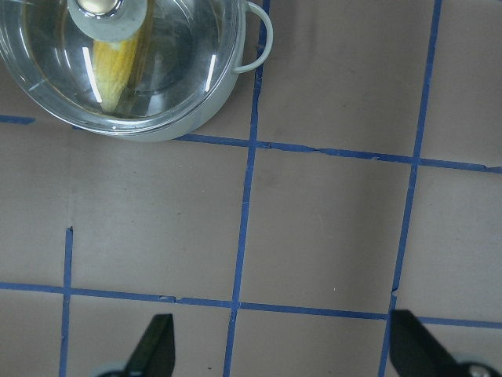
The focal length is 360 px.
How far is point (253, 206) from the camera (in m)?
0.523
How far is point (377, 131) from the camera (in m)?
0.517
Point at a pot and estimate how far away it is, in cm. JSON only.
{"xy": [196, 118], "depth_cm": 40.9}
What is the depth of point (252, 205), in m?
0.523
